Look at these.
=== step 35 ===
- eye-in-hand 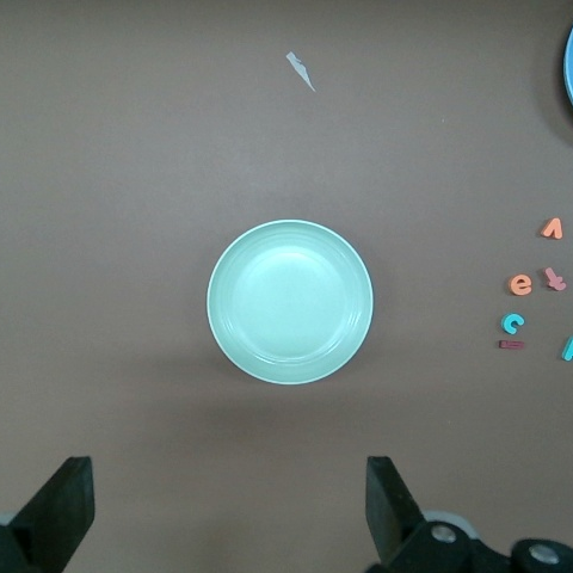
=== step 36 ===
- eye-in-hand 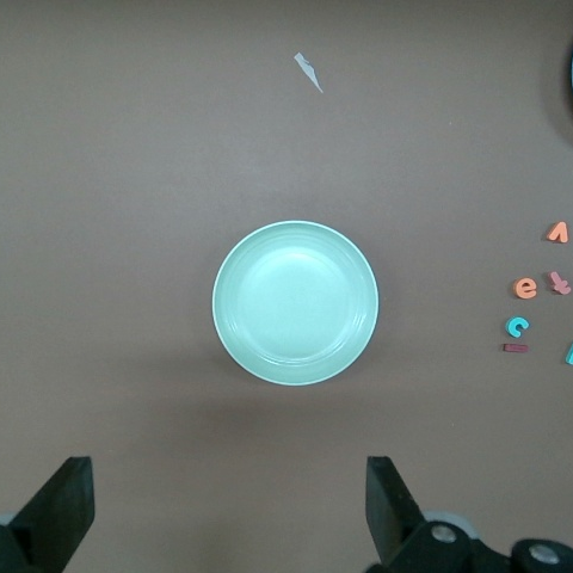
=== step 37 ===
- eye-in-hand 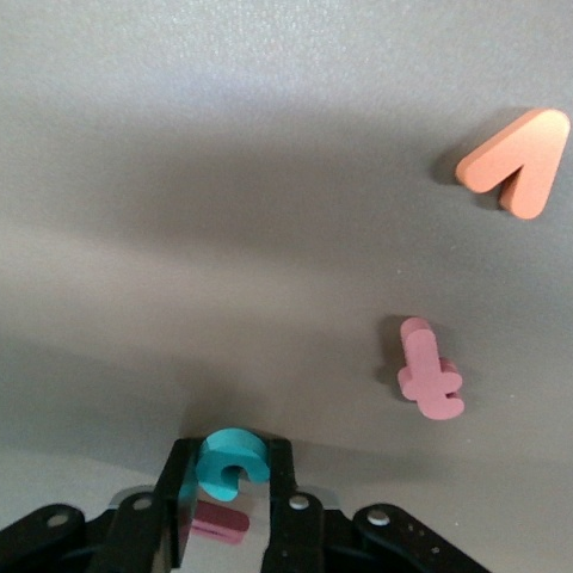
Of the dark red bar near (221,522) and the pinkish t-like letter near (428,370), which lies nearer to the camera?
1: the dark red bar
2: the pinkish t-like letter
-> 2
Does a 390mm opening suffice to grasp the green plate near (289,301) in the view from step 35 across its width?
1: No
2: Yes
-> 2
